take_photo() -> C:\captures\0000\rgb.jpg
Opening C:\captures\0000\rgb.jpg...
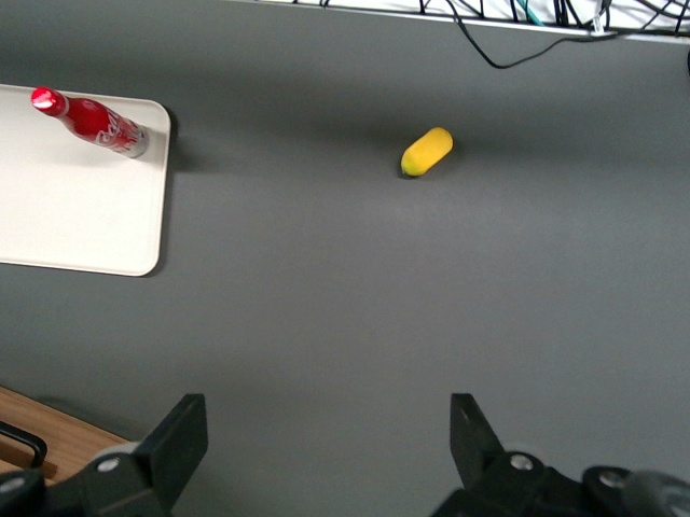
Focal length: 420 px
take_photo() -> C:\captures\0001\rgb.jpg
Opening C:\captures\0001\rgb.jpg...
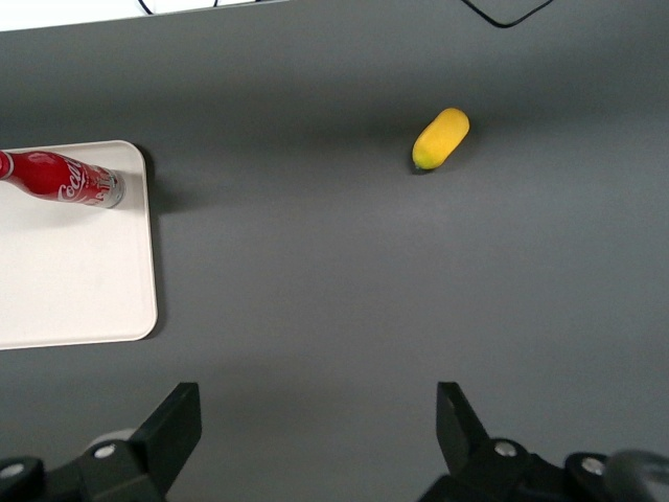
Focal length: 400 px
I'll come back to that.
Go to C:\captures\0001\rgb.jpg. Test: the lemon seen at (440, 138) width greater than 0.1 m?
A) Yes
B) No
B
